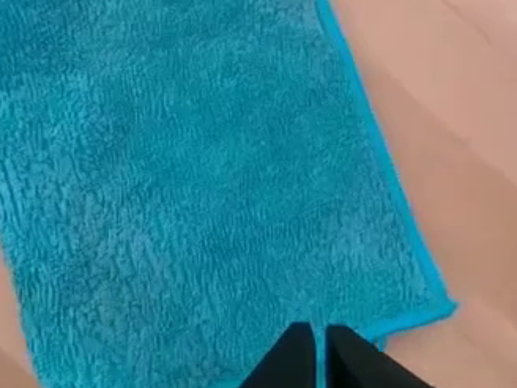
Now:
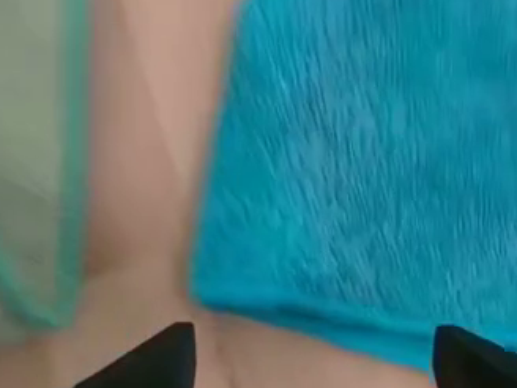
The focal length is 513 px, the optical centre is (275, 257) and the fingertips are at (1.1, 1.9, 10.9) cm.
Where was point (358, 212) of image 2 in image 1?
[170, 315]
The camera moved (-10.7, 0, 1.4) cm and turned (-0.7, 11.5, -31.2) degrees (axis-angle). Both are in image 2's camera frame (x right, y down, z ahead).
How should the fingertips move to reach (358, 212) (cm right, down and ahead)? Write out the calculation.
Same point in image 1: (170, 315)
Lens distortion: small
With the camera's turn undone = (170, 315) rotated by (0.7, -11.5, 31.2) degrees = (47, 217)
Shift in x = 47 − 358 = -311 px
Pixels from centre = 47 − 275 = -228 px
Depth = (focal length × move right − pixels from centre × move ahead) ÷ shift = (513 × (-10.7) − (-228) × 1.4) ÷ (-311) = (-5489.1 − (-319.2)) ÷ (-311) = -5169.9 ÷ (-311) = 16.6 cm
Right of the camera = (x − centre x) × depth ÷ focal length = (358 − 275) × 16.6 ÷ 513 = 2.7 cm
Down from the camera = (y − centre y) × depth ÷ focal length = (212 − 257) × 16.6 ÷ 513 = -1.5 cm
Offset = (right, down, depth) − fingertips = (2.7, -1.5, 16.6) − (1.1, 1.9, 10.9) = (1.6, -3.4, 5.7) cm
Is that point where the fingertips would close? no
